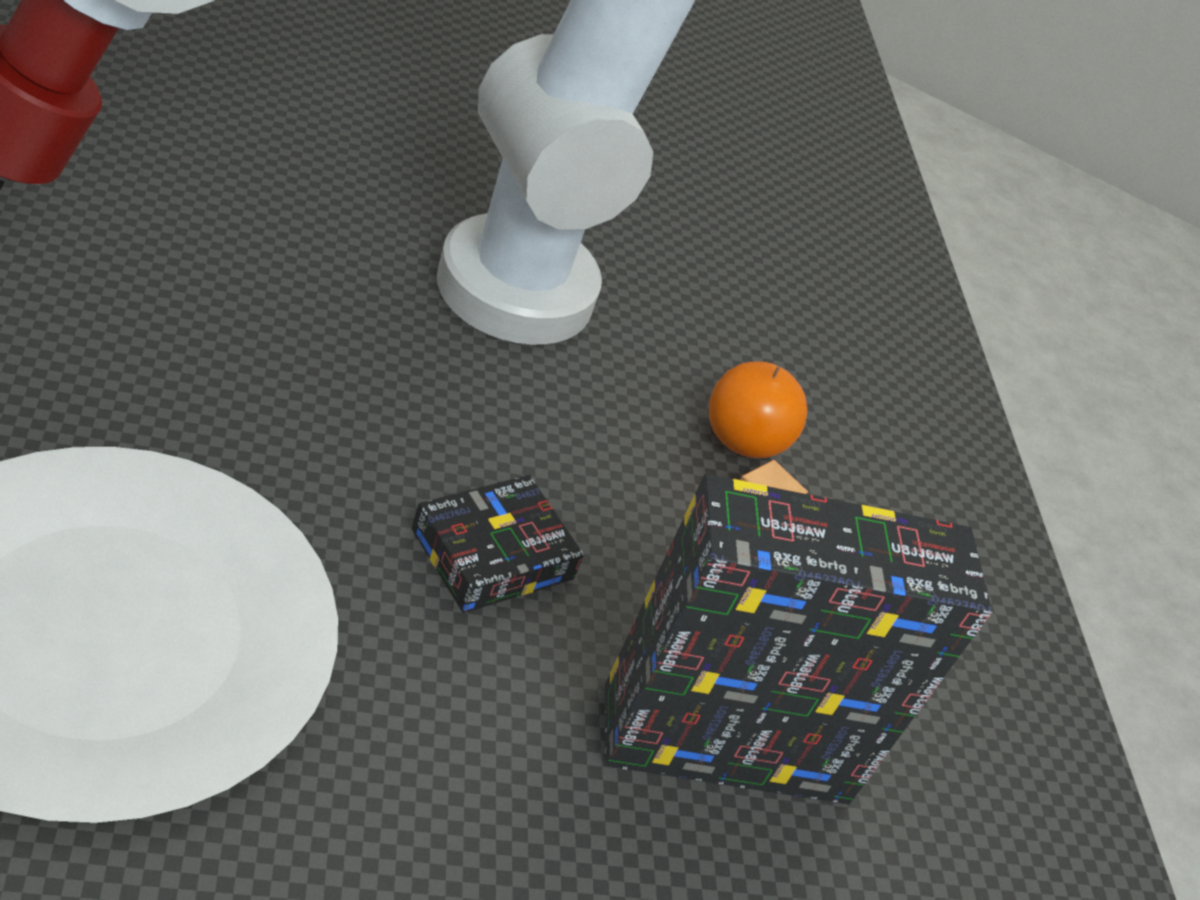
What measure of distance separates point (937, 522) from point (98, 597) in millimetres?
485

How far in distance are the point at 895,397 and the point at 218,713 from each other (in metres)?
0.632

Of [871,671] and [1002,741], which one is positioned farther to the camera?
[1002,741]

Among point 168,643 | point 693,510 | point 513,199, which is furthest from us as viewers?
point 513,199

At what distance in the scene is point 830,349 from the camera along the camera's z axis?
4.025 feet

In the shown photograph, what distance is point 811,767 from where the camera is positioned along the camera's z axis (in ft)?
2.859

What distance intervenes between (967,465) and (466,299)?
42.2 centimetres

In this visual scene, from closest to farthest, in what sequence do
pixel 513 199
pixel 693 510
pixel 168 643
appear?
pixel 693 510 < pixel 168 643 < pixel 513 199

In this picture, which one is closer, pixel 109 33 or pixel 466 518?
pixel 109 33

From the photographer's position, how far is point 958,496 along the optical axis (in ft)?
3.735

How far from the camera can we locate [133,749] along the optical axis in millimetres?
787

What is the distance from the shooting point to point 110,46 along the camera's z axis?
124.6 centimetres

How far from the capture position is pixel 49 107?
84.4 centimetres

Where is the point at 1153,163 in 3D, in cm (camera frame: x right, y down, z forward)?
(127.5, -66.0, 334.9)

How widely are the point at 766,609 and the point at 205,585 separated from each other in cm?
34.5

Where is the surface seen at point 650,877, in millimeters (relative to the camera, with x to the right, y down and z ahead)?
(29, 243, 827)

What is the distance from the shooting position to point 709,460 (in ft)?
3.568

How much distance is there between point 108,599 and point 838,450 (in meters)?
0.560

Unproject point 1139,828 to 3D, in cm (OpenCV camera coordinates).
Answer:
(35.4, 24.8, 95.3)

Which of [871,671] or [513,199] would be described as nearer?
[871,671]

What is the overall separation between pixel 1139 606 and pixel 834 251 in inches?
52.57

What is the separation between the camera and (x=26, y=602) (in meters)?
0.836

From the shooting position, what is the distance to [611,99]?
1004 millimetres
